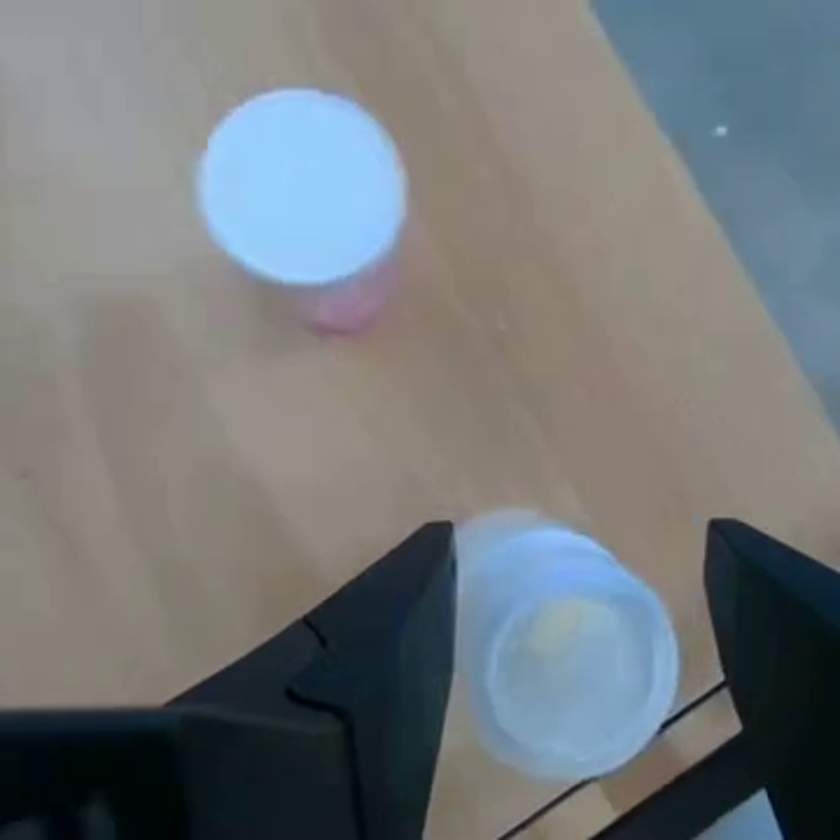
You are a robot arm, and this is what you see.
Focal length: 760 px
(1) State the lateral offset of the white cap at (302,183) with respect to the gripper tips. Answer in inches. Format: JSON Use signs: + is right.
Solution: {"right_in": -1.5}
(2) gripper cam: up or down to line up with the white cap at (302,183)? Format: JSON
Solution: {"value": "up"}
